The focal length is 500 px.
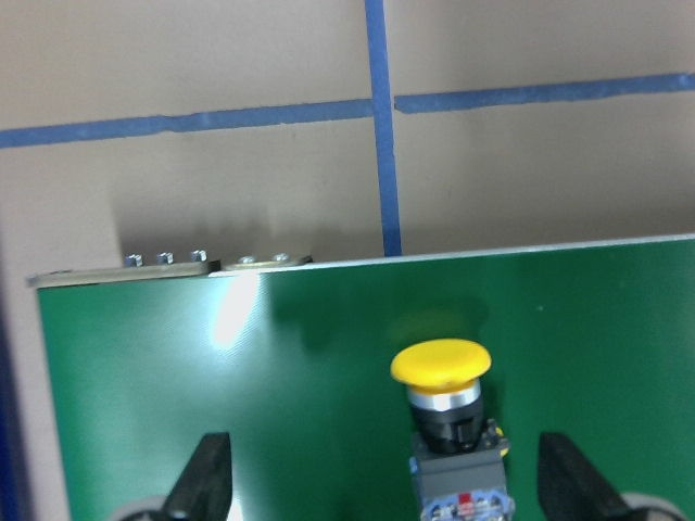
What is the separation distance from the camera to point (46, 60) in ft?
0.913

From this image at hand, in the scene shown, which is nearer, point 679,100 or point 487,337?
point 487,337

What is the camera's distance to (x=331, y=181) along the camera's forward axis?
28.4 cm

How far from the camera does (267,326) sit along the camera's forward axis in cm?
22.0

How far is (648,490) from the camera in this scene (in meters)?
0.226

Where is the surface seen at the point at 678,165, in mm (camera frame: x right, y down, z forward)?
(185, -55, 284)

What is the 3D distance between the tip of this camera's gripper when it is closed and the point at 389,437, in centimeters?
6.7

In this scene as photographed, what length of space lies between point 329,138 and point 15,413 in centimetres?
24.4

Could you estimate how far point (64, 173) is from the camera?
0.283 metres

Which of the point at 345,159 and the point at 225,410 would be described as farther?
the point at 345,159

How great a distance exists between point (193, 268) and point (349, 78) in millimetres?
139

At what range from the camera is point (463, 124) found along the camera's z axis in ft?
0.924

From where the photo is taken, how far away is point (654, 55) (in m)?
0.278

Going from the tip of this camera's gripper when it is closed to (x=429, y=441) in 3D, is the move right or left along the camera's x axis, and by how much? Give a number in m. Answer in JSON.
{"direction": "right", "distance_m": 0.021}

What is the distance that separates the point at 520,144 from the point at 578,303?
105 millimetres

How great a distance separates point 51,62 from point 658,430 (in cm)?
36.0

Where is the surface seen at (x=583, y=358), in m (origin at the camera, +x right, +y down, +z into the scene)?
(0.103, 0.042, 0.221)

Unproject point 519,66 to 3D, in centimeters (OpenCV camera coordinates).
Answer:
(9.4, -10.9, 27.9)

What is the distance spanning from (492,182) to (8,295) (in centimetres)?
28.5

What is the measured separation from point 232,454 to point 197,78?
0.650 feet

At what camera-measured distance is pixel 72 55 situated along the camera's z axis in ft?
0.913

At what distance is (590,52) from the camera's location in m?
0.278

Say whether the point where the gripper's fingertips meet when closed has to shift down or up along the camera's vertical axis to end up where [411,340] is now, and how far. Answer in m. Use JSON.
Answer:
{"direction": "up", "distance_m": 0.023}

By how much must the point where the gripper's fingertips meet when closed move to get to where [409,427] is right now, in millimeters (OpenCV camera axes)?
(14, 16, 64)

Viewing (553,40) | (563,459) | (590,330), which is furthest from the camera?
(553,40)

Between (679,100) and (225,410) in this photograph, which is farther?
(679,100)

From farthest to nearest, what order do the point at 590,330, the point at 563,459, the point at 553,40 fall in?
the point at 553,40, the point at 590,330, the point at 563,459
